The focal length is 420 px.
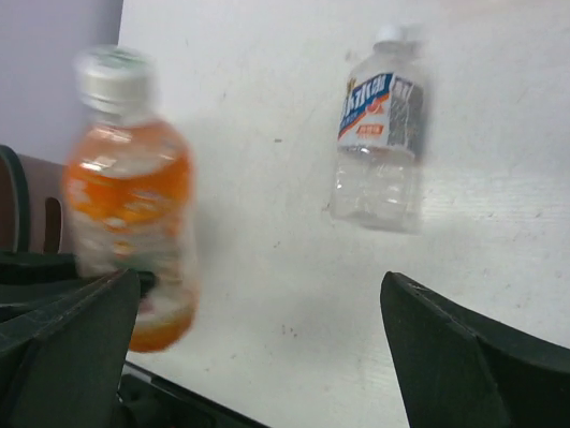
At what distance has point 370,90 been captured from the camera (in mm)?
399

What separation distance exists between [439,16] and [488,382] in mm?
441

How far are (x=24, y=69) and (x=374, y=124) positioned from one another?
60.6cm

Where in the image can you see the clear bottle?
(378,132)

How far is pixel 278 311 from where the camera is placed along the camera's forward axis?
505mm

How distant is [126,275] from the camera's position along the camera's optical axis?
0.445ft

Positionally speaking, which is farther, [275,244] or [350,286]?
[275,244]

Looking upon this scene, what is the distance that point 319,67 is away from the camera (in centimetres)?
51.2

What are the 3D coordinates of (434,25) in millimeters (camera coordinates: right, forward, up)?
(151, 438, 191)

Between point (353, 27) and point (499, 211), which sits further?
point (353, 27)

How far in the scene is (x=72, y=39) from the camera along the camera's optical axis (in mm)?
741

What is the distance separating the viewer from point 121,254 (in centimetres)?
25.2

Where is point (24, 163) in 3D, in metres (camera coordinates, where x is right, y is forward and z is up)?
(-0.262, 0.412, 0.051)

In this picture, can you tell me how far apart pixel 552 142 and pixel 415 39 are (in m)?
0.171

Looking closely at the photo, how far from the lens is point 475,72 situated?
410 mm

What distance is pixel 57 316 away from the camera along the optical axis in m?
0.095

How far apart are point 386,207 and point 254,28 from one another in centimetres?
31.7

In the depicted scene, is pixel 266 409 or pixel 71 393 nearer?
pixel 71 393
